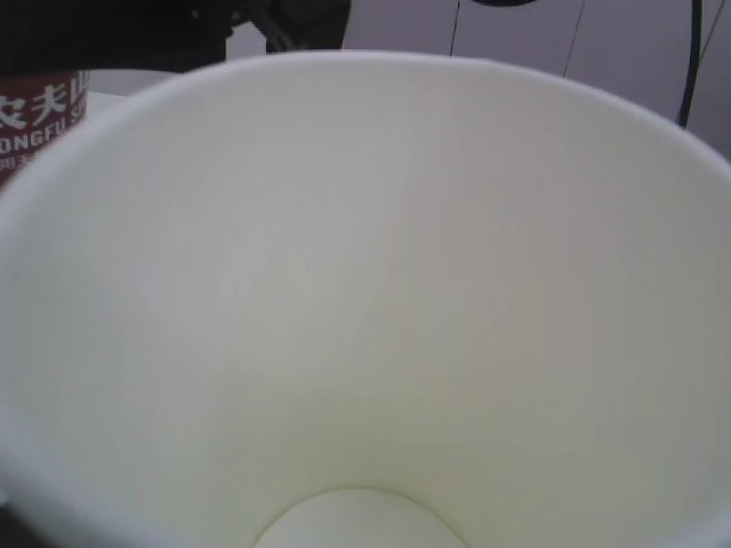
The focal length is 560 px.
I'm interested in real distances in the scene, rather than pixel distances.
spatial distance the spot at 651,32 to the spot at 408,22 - 19.0 inches
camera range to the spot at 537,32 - 45.1 inches
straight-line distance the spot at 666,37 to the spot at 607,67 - 4.8 inches
